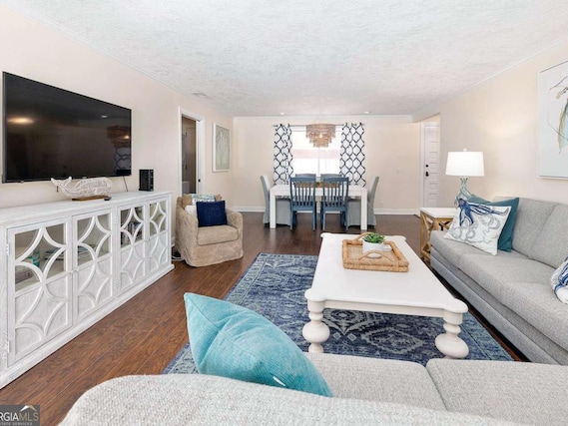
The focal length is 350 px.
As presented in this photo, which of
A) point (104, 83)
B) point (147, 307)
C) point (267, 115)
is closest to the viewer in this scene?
point (147, 307)

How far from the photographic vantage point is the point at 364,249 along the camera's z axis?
268 centimetres

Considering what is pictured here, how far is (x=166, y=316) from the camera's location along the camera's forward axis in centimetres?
268

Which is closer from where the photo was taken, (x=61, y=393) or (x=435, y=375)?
(x=435, y=375)

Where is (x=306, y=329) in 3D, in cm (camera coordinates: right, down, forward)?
(13, 65, 192)

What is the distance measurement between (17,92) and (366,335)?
111 inches

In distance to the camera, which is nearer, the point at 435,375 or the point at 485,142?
the point at 435,375

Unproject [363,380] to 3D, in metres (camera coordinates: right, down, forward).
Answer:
(0.25, 0.53, 1.09)

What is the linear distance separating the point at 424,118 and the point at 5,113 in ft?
21.1

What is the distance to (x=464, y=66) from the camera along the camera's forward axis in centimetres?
383

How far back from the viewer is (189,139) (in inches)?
313

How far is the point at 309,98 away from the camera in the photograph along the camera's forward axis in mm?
5680

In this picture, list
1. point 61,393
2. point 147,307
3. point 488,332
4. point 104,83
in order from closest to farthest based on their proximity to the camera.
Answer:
1. point 61,393
2. point 488,332
3. point 147,307
4. point 104,83

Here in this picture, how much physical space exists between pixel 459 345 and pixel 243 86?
429 cm

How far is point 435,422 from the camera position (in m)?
0.48

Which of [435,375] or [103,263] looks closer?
[435,375]

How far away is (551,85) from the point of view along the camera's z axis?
301 cm

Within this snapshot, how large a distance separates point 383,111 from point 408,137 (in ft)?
3.74

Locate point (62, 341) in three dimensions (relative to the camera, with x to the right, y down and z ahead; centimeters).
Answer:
(-140, 81, 224)

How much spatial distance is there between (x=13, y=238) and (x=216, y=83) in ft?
11.3

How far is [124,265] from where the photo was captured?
2.97 m

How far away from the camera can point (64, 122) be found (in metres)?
2.73

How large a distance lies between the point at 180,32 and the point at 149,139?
63.5 inches
